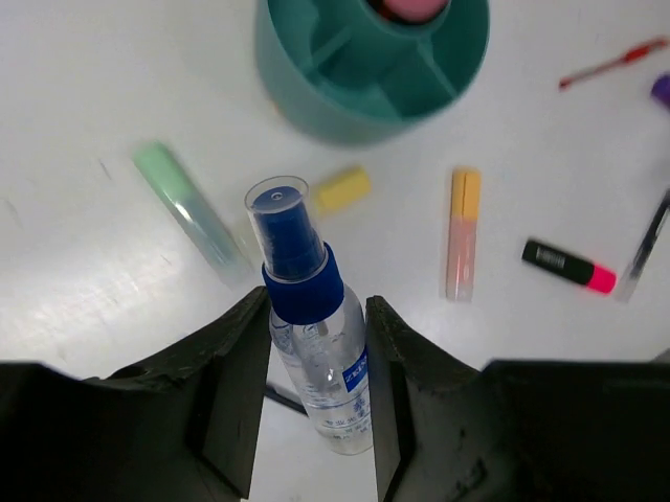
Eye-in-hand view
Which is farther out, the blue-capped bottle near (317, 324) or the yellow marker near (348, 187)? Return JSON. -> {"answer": "yellow marker"}
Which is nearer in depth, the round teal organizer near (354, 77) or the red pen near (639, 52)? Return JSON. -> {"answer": "round teal organizer"}
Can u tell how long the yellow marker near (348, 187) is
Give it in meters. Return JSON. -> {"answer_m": 0.05}
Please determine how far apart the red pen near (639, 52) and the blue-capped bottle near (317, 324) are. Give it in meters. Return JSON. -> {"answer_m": 0.49}
